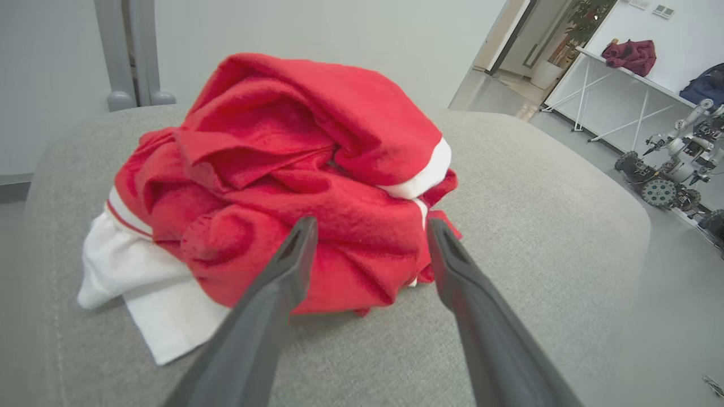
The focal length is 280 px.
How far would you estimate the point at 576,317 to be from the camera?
0.868 ft

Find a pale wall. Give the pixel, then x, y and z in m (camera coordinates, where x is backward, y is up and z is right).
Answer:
(317, 34), at (-0.630, 0.382, -0.101)

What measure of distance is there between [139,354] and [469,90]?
3.499 m

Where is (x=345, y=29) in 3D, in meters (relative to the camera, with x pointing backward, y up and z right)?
(-0.658, 0.413, -0.038)

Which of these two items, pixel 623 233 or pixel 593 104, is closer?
pixel 623 233

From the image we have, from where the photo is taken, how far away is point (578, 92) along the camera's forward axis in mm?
3217

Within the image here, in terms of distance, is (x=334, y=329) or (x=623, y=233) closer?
(x=334, y=329)

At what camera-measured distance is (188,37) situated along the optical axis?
1.636 ft

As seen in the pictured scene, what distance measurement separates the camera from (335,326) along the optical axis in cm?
18.3

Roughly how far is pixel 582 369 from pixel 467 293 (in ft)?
0.797

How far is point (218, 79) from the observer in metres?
0.141

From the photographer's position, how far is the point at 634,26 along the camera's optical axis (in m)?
2.669

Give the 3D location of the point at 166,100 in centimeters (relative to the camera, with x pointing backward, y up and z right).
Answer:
(-53.6, 19.9, -38.2)

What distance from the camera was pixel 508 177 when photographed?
0.448 metres

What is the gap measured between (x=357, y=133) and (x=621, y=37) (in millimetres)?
4169

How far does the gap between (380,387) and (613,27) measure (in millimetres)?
4290

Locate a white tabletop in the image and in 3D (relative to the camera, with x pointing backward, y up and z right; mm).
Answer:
[661, 88], at (-2481, 1074, 2843)

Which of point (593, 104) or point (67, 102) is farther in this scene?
point (593, 104)

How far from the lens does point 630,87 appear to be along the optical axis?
9.042ft
